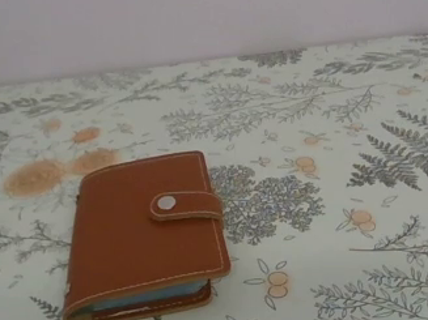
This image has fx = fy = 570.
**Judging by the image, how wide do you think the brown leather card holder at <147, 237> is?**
7.9 centimeters

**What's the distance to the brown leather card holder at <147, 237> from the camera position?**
28.6 centimeters

